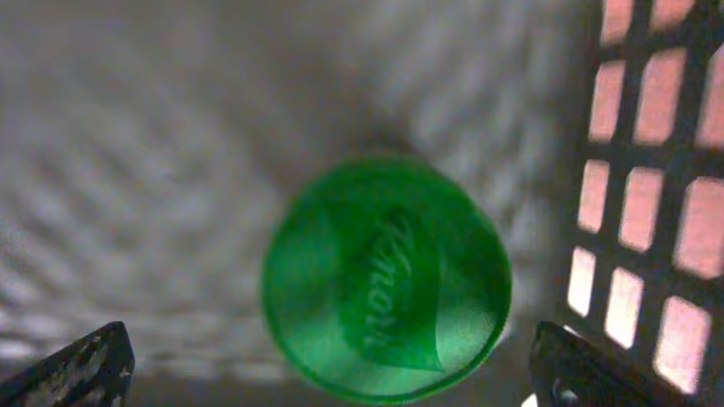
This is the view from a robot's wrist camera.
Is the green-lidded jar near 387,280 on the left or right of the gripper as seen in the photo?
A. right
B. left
A
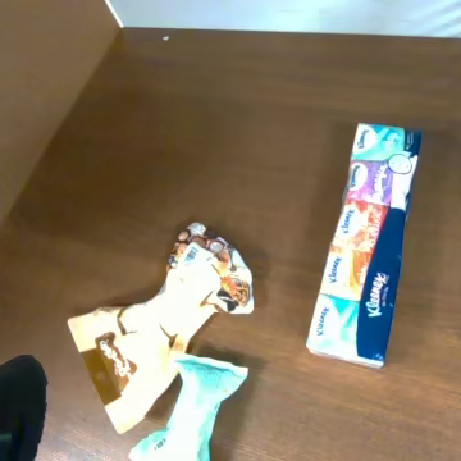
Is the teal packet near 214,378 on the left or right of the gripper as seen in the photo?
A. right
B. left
B
